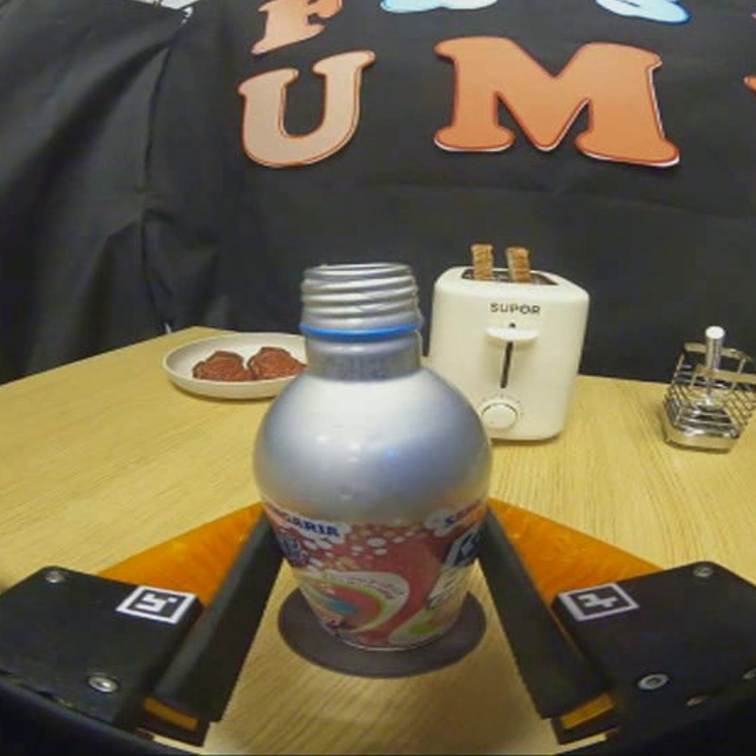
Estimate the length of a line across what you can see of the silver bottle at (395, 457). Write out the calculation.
Physical size ~ 6.0 cm
Edges: (254, 457), (490, 457)
Apparent size = 490 - 254 = 236 px
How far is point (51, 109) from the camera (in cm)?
57.1
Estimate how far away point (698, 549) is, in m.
0.199
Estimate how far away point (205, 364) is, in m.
0.496
